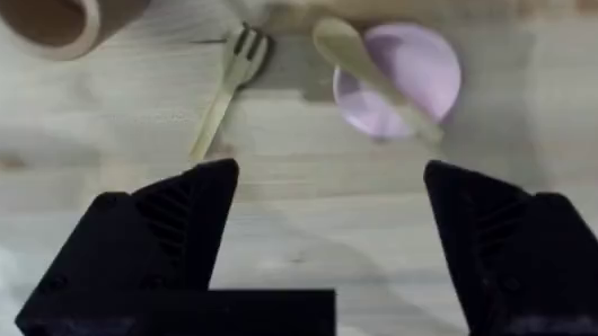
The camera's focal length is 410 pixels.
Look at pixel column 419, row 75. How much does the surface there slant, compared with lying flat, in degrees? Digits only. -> 3
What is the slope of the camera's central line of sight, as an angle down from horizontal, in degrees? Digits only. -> 52
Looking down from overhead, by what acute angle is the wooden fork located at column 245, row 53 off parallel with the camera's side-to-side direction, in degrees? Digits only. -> 68
